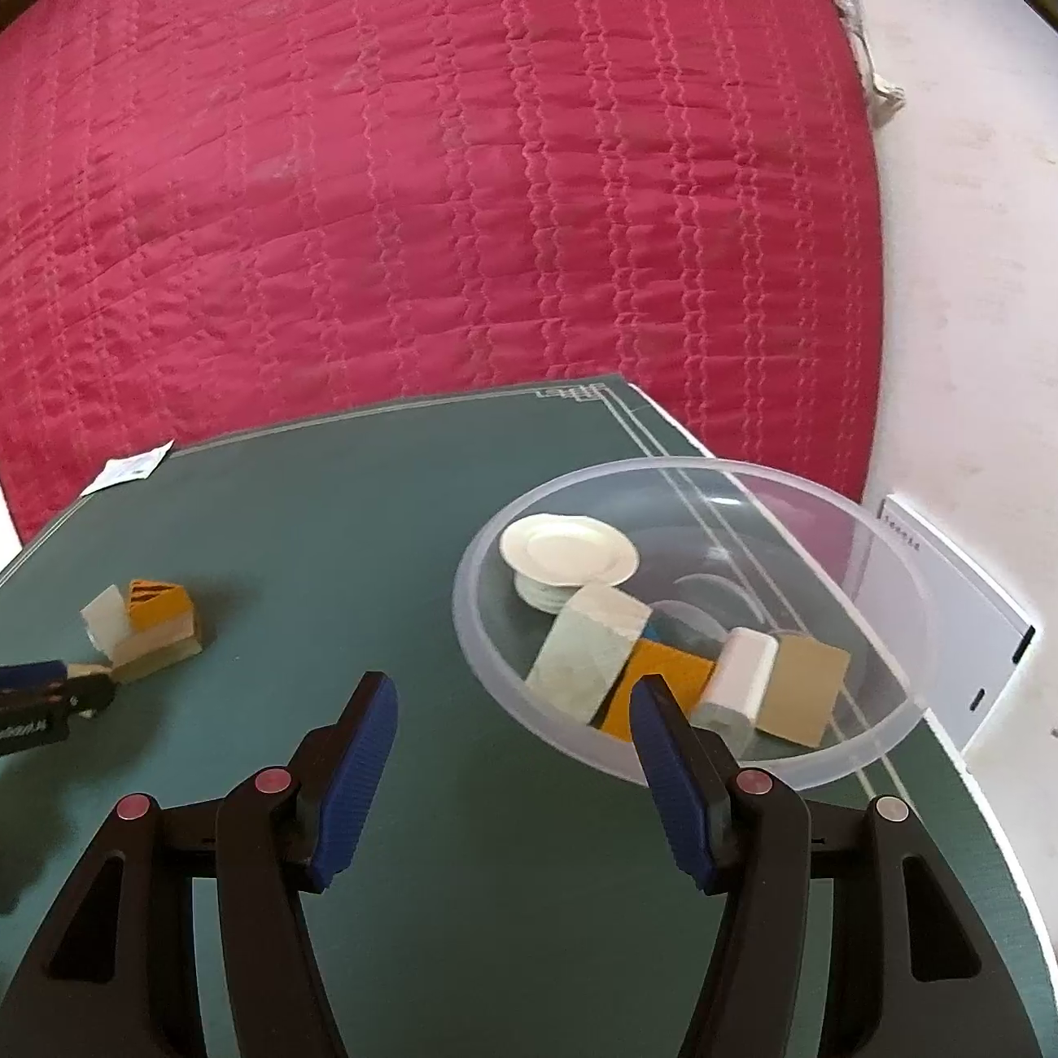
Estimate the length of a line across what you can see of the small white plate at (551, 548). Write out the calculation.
Actual span ~ 6.7 cm
Opposite edges: (500, 550), (636, 550)
Span in pixels = 636 - 500 = 136 px
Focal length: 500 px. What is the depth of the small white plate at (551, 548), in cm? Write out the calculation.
Distance = focal length * actual span / span in pixels = 500 * 6.7 / 136 = 24.6 cm
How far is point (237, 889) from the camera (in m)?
0.049
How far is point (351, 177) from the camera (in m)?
0.489
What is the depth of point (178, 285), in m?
0.529
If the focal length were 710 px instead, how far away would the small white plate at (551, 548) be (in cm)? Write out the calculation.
Distance = focal length * actual span / span in pixels = 710 * 6.7 / 136 = 35.0 cm
